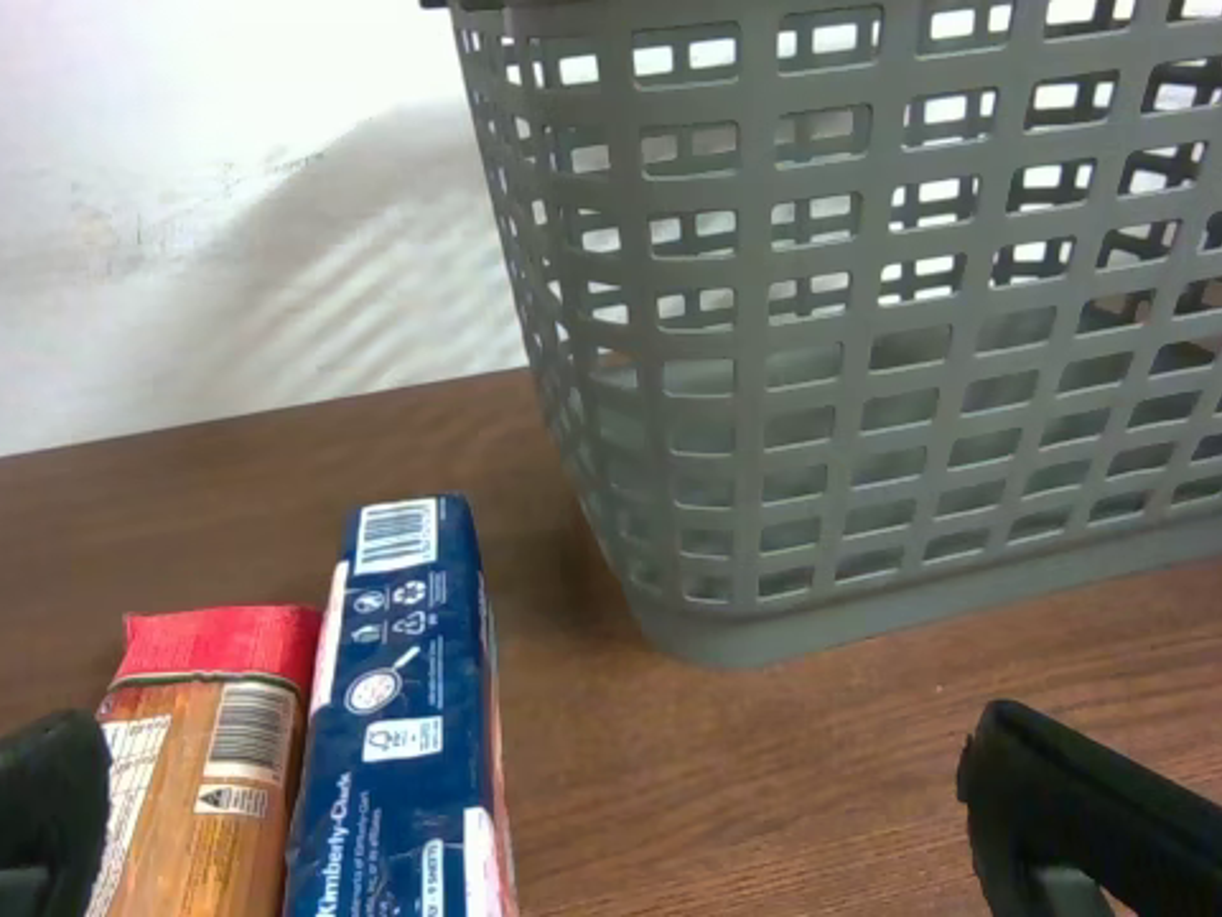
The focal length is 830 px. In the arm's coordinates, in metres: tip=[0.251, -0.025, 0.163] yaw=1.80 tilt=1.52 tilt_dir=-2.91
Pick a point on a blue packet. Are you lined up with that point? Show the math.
Blue packet: at (398, 836)
Spot straight below the gripper: below the image
Gap right in the image ≈ -0.049 m
Gap up in the image ≈ 0.066 m
Image right, in the arm's axes = (cos(yaw), sin(yaw)) = (cos(1.80), sin(1.80)) = (-0.227, 0.974)
Image up, in the arm's axes = (-sin(yaw), cos(yaw)) = (-0.974, -0.227)
Move = gap right × image right + gap up × image up = -0.049 × (-0.227, 0.974) + 0.066 × (-0.974, -0.227) = (-0.053, -0.063) m
Goal = tip + move = (0.251, -0.025) + (-0.053, -0.063) = (0.198, -0.088) m
Distance to move = √((-0.053)² + (-0.063)²) = 0.082 m
Lined up (within 0.02 m)? 0.082 ≥ 0.02, so no
